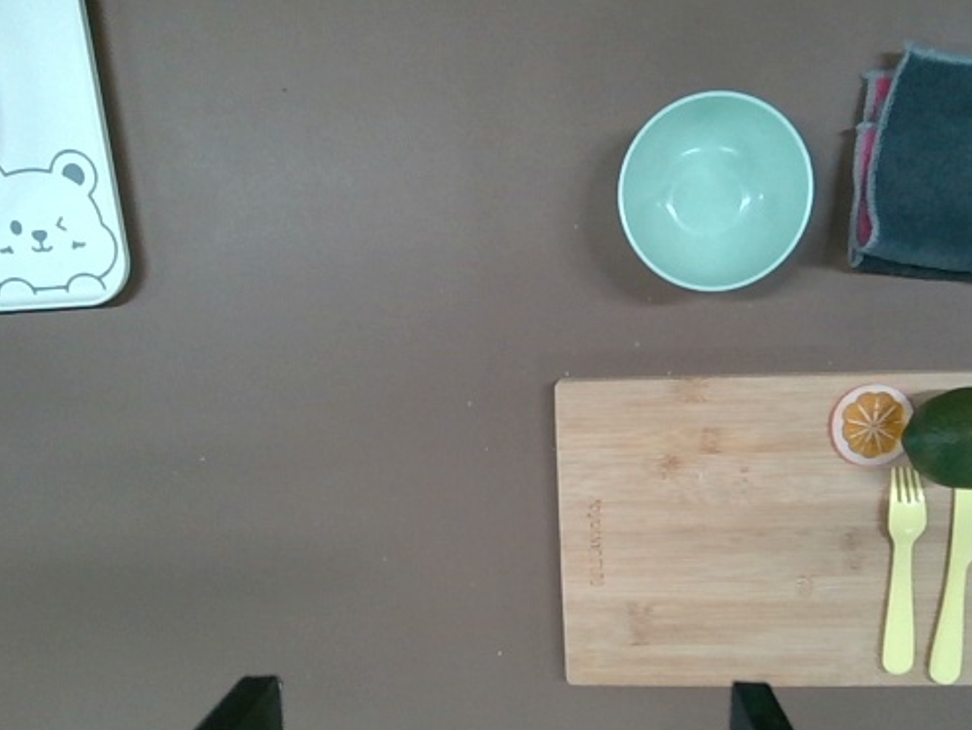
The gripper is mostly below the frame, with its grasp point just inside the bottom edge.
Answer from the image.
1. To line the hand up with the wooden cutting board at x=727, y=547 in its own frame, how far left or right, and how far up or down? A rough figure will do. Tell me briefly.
Go 0.13 meters right and 0.08 meters down.
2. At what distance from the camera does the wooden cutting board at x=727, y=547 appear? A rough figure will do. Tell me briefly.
Maybe 0.56 meters.
